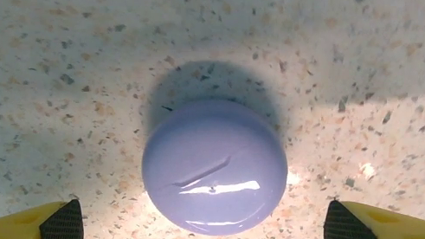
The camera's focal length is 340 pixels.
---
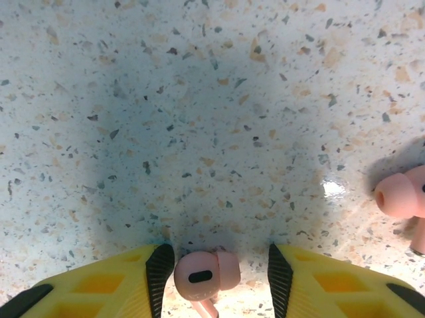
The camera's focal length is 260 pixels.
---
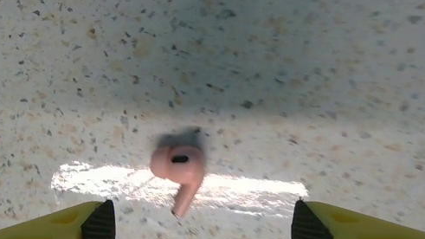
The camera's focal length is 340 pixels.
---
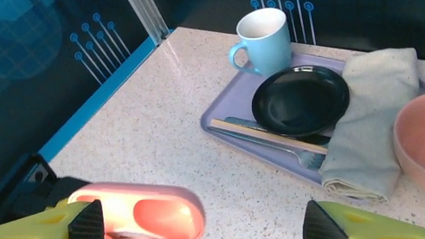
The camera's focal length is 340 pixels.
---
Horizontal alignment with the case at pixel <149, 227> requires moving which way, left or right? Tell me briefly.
Left!
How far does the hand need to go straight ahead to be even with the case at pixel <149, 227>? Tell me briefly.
Around 1.1 inches forward.
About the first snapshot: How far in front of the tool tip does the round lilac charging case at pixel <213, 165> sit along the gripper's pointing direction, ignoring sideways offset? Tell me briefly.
0.7 inches from the fingertips.
